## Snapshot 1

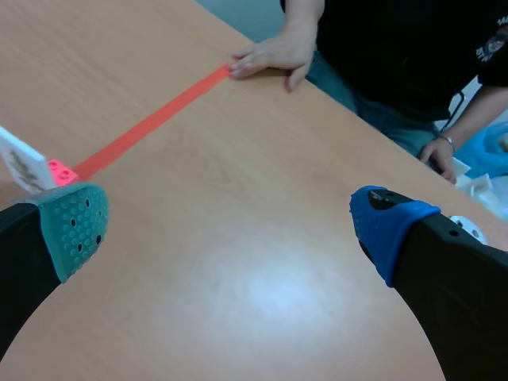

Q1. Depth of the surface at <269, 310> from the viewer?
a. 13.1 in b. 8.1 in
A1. a

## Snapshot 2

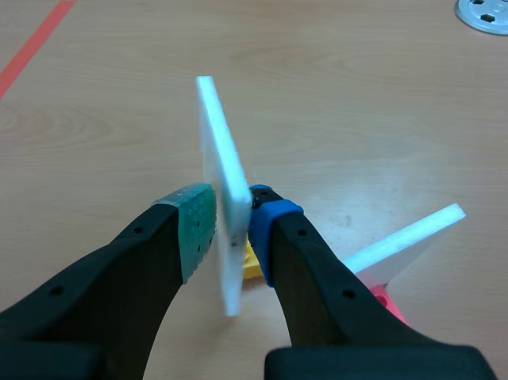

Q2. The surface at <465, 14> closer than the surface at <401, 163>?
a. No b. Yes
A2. a

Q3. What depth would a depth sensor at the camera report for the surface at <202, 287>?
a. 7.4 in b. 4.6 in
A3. a

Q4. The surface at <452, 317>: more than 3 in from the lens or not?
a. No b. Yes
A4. b

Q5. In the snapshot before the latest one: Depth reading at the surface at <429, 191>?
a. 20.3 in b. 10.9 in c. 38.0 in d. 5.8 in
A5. a

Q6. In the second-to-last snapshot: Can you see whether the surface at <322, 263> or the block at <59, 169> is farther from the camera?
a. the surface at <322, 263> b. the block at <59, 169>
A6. a

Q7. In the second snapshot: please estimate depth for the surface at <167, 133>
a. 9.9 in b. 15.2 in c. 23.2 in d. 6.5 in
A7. a

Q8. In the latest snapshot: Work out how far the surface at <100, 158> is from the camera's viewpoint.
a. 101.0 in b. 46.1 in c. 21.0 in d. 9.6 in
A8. d

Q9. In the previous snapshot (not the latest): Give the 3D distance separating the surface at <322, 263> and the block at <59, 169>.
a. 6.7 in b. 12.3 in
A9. b

